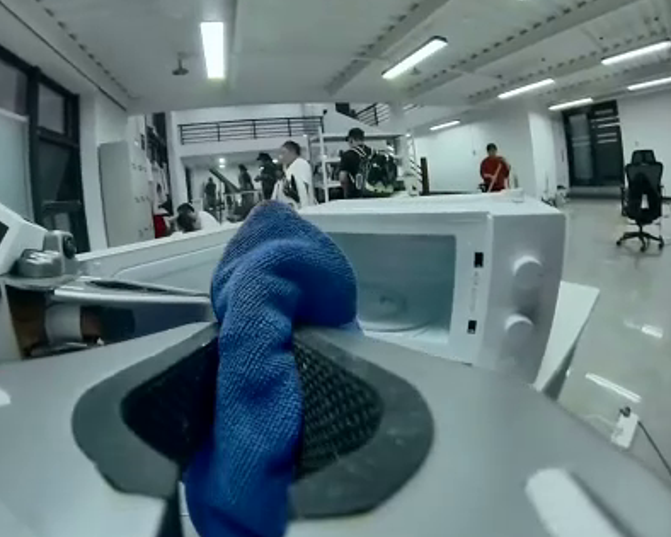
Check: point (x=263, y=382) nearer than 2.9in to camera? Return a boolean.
False
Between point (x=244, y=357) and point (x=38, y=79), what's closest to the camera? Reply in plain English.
Weighing point (x=244, y=357) against point (x=38, y=79) for camera distance, the nearer is point (x=244, y=357).
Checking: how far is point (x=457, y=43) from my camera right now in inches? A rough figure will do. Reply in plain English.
Point (x=457, y=43) is at a depth of 100in.
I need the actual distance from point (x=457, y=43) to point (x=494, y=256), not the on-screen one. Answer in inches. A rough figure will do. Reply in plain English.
Taking depth into account, point (x=457, y=43) and point (x=494, y=256) are 151in apart.
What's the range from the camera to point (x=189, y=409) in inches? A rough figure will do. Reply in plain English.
Point (x=189, y=409) is at a depth of 3in.
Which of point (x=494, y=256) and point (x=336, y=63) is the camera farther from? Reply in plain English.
Seen from the camera, of point (x=494, y=256) and point (x=336, y=63) the further one is point (x=336, y=63).
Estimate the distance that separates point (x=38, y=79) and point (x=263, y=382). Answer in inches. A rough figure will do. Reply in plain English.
The Euclidean distance from point (x=38, y=79) to point (x=263, y=382) measures 126in.
